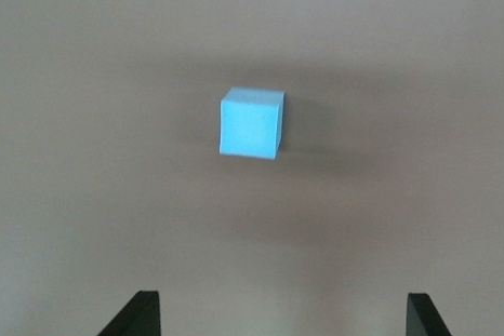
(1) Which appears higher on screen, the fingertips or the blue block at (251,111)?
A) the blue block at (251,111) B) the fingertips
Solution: A
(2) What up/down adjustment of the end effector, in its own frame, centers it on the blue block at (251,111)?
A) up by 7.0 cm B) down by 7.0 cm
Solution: A
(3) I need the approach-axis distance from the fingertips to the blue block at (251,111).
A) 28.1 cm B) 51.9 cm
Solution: A
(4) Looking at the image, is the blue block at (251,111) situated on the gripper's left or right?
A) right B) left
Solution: B
